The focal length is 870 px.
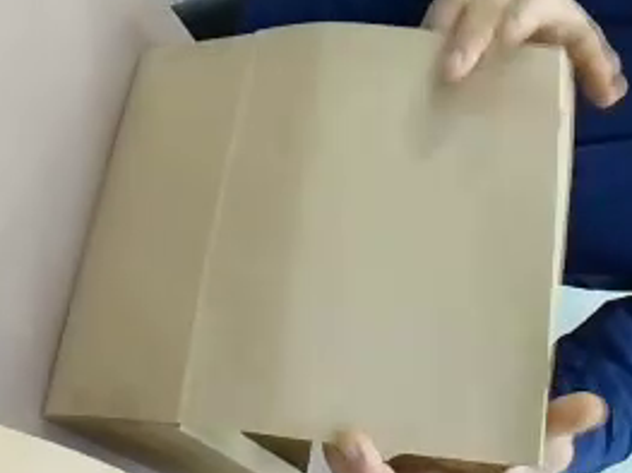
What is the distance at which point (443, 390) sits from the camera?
0.400 m

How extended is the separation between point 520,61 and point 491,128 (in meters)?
0.044

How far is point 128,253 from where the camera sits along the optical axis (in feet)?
1.514

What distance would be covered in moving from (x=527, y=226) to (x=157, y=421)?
0.673 feet

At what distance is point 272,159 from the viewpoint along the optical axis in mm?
463

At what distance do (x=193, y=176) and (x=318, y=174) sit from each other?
70 millimetres

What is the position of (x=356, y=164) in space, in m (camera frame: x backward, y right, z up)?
(-0.452, 0.021, 0.038)

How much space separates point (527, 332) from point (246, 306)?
5.45 inches

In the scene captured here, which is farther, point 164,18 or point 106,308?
point 164,18

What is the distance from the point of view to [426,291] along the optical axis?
1.376ft

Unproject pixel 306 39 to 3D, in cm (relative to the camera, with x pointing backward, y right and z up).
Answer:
(-49.0, -0.5, 11.3)

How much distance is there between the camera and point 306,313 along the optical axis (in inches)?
16.75

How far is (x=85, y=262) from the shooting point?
471 mm

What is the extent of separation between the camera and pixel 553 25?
459 millimetres

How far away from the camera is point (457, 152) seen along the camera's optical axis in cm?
44.4

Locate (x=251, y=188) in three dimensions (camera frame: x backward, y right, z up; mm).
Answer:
(-459, -34, 26)

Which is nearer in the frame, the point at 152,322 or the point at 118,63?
the point at 152,322

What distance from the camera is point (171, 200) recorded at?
0.468 meters

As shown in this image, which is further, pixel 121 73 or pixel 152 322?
pixel 121 73

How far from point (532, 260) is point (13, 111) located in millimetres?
273

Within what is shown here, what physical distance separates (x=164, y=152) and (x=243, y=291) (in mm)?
104
